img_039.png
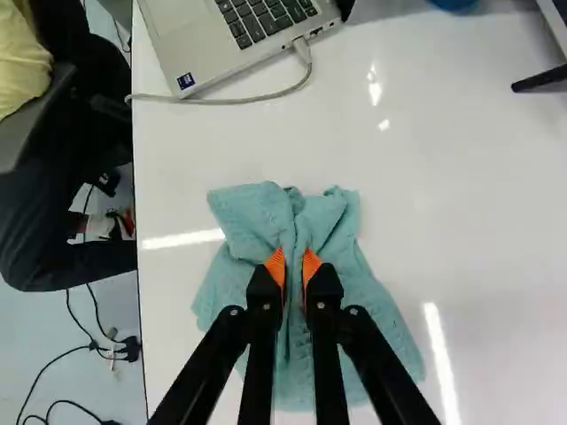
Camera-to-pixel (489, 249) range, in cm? 20.3 cm
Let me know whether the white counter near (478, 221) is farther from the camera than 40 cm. No
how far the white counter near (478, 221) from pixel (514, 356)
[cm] 12.7 cm
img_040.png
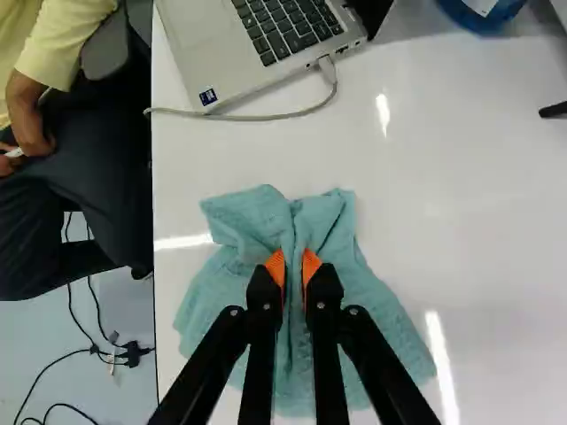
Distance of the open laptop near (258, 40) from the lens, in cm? 25.4 cm
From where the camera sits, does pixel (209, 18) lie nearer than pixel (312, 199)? No
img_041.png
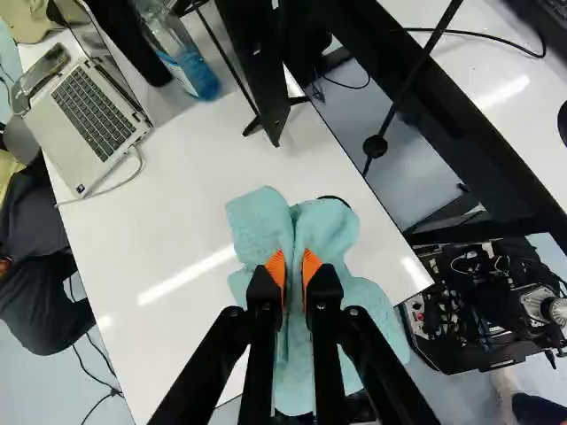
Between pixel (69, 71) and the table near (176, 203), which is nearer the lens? The table near (176, 203)
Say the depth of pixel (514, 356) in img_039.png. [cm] 18.6 cm
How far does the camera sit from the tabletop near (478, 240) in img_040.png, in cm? 20.4 cm
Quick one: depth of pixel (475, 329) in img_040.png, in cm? 19.1 cm
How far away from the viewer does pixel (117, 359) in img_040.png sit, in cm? 98.2 cm
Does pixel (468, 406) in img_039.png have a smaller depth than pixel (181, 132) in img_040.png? Yes
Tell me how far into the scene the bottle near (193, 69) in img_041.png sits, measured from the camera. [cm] 39.0 cm
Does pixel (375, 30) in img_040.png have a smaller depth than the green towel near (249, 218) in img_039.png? No
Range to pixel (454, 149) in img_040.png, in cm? 22.2 cm
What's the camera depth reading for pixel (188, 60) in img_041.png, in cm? 37.3 cm
